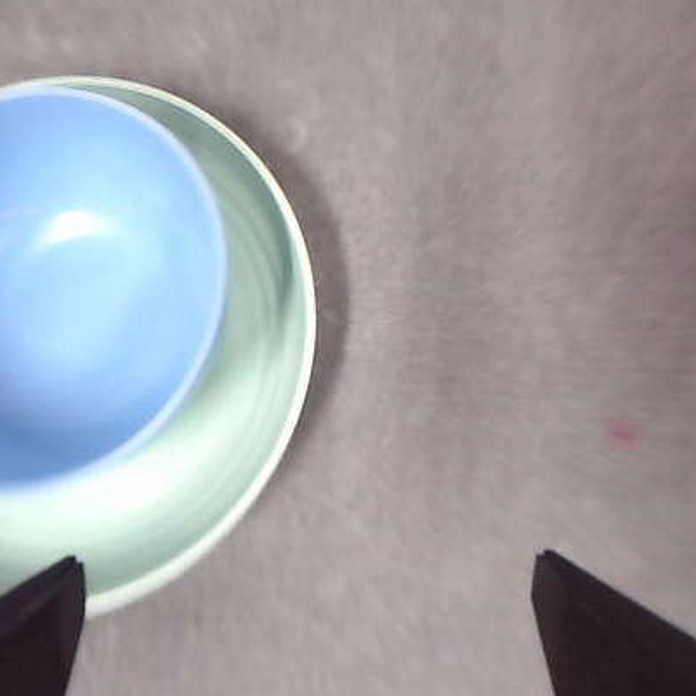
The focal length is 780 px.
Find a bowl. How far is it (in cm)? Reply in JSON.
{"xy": [26, 282], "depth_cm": 31.2}
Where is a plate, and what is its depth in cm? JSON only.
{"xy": [259, 358], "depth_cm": 29.0}
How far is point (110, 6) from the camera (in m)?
0.337
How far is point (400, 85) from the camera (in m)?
0.312
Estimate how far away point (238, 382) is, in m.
0.290
